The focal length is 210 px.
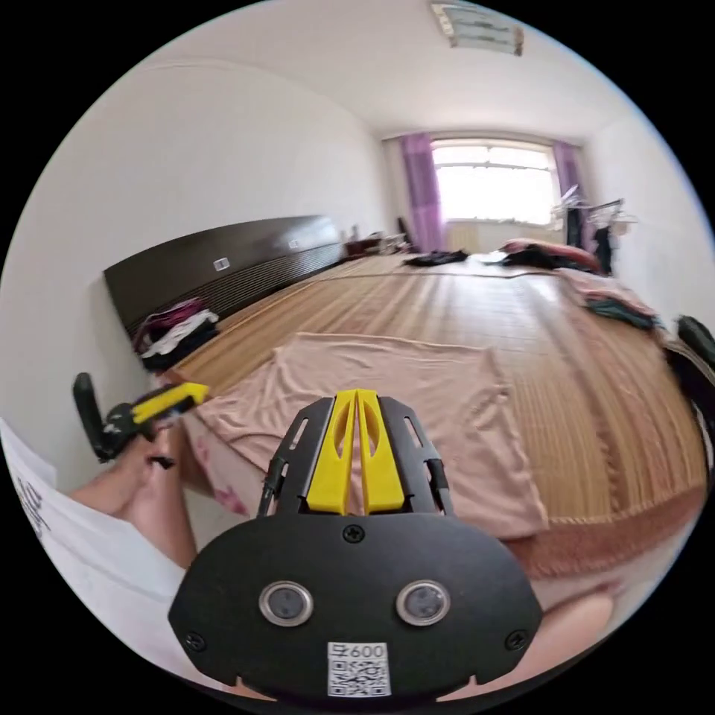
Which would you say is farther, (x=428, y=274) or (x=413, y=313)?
(x=428, y=274)

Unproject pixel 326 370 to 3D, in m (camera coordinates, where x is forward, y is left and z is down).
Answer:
(0.486, 0.075, 0.011)

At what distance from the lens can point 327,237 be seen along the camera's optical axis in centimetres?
213.3

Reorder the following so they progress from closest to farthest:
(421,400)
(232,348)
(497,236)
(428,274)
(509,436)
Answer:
(509,436) < (421,400) < (232,348) < (428,274) < (497,236)

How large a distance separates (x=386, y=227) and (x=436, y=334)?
3671 millimetres

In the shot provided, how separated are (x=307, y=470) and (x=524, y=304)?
855 millimetres

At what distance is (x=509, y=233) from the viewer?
2.848m

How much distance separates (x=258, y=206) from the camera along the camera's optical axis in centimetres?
141.6

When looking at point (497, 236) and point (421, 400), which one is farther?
point (497, 236)

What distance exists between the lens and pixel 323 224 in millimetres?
2059

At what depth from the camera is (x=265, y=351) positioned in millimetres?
638

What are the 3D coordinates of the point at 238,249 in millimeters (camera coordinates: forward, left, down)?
(1320, 928, -901)

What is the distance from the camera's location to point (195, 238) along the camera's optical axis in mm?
1022

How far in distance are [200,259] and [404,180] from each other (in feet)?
12.853

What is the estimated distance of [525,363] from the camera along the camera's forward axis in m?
0.370

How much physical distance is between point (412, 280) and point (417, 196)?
3.496m

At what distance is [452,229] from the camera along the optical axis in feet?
10.797
